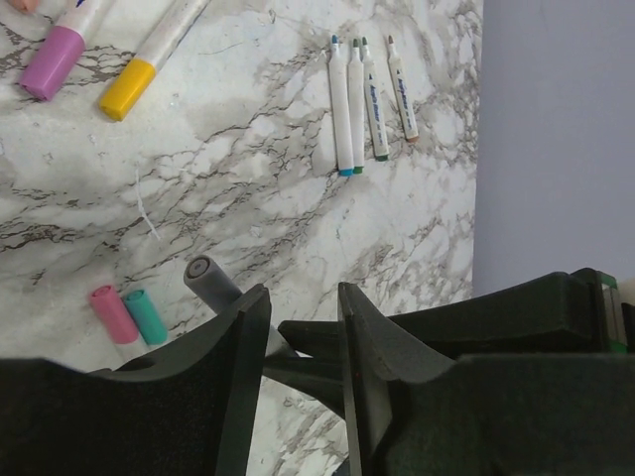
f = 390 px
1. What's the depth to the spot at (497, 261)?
27.5 in
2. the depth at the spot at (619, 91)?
21.0 in
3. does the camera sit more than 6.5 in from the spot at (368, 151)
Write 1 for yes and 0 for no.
1
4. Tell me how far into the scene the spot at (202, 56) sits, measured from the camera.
8.7 in
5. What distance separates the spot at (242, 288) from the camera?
10.6 in
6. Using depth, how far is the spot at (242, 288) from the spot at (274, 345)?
4.2 in
